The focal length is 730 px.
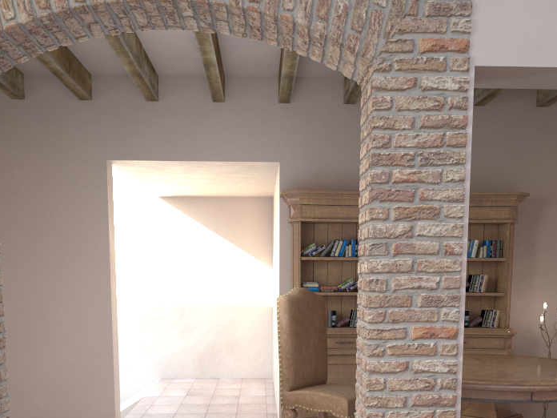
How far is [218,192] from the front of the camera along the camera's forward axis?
867cm

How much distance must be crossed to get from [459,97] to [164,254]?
6.22 m

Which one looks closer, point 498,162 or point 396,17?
point 396,17

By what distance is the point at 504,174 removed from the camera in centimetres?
632

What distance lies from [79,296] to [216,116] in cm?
187

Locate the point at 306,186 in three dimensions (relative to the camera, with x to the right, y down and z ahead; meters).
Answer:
(0.24, -0.17, 6.27)

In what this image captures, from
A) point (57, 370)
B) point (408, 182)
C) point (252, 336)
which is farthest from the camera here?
point (252, 336)

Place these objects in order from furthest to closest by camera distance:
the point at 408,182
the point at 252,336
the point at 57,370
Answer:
the point at 252,336 → the point at 57,370 → the point at 408,182

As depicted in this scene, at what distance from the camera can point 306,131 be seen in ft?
20.7

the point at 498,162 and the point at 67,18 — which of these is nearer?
the point at 67,18

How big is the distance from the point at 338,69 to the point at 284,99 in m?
2.46

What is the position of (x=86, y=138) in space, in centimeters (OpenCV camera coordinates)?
(-157, -55, 626)

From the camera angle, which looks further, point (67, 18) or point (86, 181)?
point (86, 181)

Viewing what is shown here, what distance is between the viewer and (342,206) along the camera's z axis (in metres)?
6.00

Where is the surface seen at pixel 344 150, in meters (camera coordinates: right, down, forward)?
(0.55, -0.47, 6.30)

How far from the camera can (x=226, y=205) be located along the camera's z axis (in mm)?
9173

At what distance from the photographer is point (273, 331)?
350 inches

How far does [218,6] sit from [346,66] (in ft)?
2.13

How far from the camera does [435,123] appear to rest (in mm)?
3365

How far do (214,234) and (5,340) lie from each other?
5.57m

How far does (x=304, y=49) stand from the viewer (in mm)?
3668

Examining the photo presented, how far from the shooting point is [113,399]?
6079mm

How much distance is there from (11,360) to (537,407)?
15.1ft
